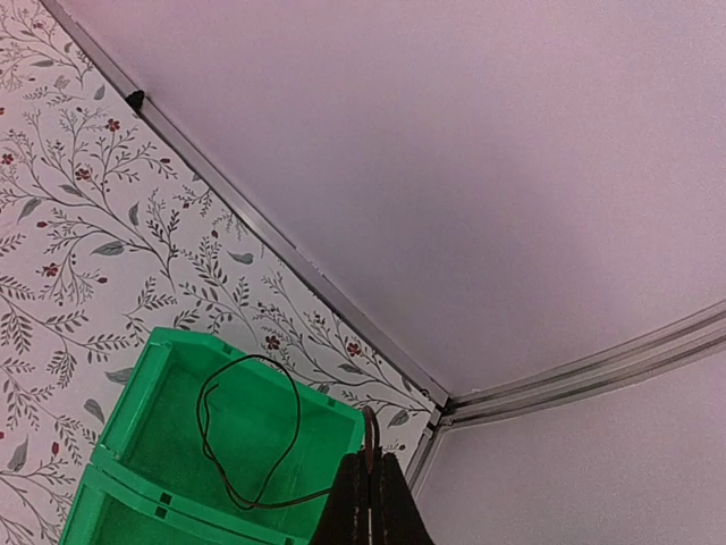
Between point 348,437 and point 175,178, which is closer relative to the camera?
point 348,437

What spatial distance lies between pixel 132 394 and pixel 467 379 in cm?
36.7

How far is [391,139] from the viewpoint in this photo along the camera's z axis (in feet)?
1.00

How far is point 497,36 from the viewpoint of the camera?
21.7 centimetres

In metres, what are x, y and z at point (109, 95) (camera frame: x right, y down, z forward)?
(-0.300, -0.205, 0.355)

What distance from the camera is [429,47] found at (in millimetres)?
243

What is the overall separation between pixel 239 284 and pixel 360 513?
12.81 inches

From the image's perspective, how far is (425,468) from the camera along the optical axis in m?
0.44

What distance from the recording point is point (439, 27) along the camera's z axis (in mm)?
230

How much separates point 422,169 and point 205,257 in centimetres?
22.0

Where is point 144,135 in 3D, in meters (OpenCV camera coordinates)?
(-0.245, -0.150, 0.367)

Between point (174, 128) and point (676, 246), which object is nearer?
point (676, 246)

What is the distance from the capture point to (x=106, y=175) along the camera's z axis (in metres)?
0.32

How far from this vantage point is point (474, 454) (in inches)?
16.09

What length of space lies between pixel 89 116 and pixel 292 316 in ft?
1.06

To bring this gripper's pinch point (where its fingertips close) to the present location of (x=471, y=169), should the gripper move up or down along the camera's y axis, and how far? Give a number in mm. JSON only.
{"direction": "up", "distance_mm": 131}

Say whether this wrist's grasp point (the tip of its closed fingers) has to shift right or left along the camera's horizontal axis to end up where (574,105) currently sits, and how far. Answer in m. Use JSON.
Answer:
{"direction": "right", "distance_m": 0.142}

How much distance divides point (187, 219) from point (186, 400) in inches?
6.99

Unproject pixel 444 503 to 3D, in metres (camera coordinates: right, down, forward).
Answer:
(0.090, 0.262, 0.375)

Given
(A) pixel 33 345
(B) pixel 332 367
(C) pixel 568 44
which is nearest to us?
(C) pixel 568 44

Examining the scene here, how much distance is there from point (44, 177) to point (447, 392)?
20.95 inches

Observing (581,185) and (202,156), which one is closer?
(581,185)

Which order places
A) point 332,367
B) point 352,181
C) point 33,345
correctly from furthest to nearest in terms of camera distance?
point 332,367
point 352,181
point 33,345

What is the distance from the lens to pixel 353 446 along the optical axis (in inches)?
10.81

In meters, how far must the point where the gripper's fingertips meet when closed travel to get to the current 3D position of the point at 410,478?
0.37

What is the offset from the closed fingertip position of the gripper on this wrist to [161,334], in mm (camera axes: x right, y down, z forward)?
(-157, -3, 173)

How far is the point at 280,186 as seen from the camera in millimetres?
396
